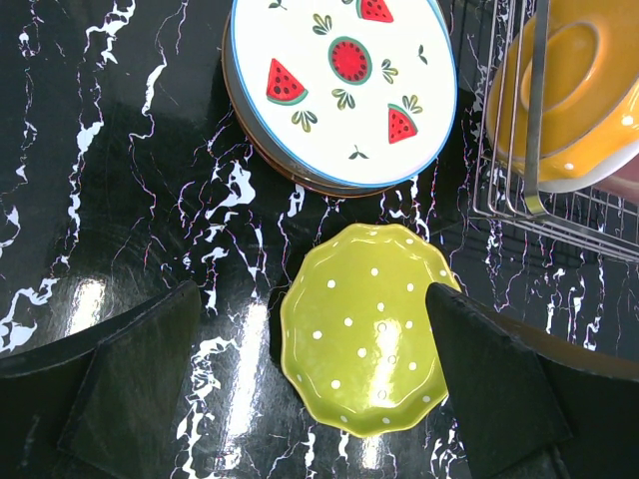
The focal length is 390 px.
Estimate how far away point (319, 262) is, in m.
0.35
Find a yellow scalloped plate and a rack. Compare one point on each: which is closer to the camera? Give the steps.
Yellow scalloped plate: pixel (360, 359), depth ≈ 36.4 cm
Rack: pixel (586, 207), depth ≈ 51.2 cm
Compare the depths: 36.4 < 51.2
Closer to the camera: yellow scalloped plate
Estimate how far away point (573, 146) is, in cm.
30.8
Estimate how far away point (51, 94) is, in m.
0.30
